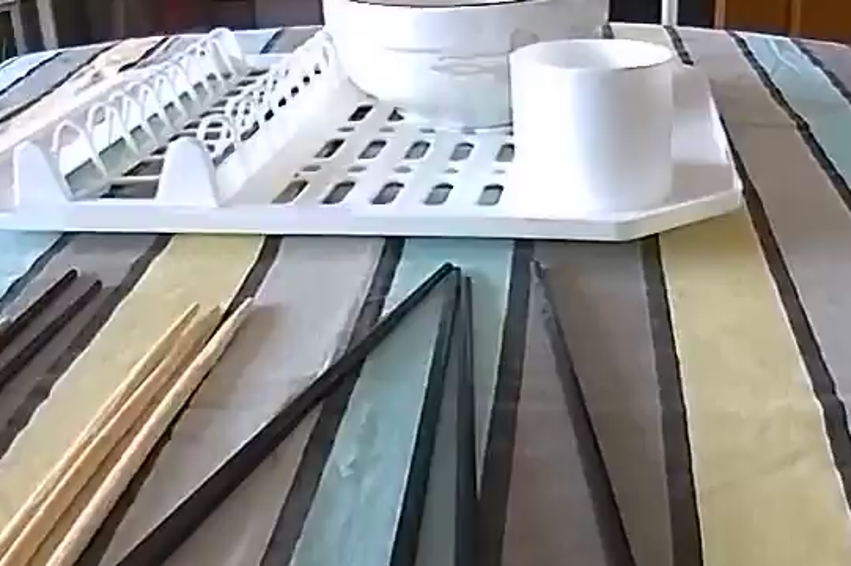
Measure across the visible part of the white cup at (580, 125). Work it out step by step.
True size ≈ 6.5 cm
Opposite edges: (513, 125), (672, 125)
Apparent size = 672 - 513 = 159 px
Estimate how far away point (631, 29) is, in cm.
71.0
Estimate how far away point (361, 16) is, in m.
0.451
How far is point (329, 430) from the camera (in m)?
0.288
